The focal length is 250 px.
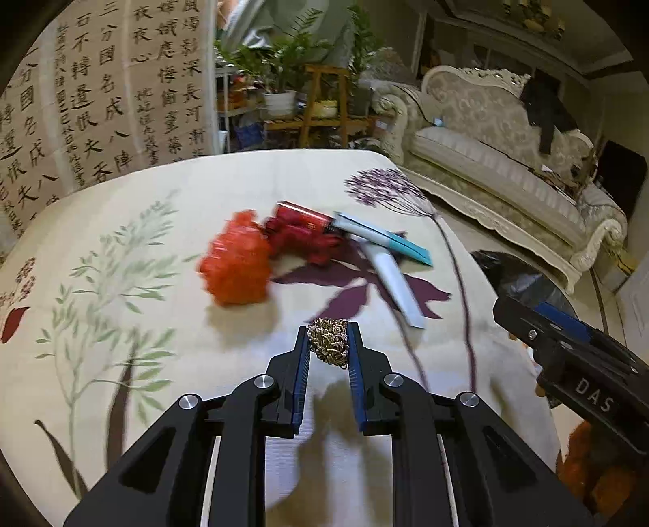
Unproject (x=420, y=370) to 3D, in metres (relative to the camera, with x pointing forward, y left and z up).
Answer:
(0.142, -0.059, -0.063)

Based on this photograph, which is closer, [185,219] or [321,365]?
[321,365]

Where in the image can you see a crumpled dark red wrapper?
(302, 239)

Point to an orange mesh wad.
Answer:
(237, 260)

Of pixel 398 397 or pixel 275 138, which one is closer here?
pixel 398 397

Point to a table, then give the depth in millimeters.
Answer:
(122, 251), 191 millimeters

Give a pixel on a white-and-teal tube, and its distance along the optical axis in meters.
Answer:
(385,239), 0.196 meters

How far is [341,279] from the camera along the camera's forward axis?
190 mm

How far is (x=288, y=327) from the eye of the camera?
158 millimetres

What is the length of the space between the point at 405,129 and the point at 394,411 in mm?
1592

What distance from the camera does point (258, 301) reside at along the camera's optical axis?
0.553 feet

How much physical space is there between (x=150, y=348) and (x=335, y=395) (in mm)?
127

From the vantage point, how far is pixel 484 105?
1298 mm

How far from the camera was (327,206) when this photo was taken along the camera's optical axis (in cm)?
25.9

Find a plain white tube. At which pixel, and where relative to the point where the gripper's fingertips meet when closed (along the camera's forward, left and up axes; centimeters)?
(396,284), offset (4.5, -5.0, 2.6)

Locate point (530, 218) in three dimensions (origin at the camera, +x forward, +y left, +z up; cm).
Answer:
(108.3, -119.7, 31.8)

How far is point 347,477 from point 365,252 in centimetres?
16.6

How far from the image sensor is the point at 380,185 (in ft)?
0.981

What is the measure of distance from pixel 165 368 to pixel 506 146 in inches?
84.46

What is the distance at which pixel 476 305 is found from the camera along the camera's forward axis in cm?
18.0

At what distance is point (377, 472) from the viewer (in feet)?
0.325

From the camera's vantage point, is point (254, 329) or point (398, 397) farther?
point (254, 329)
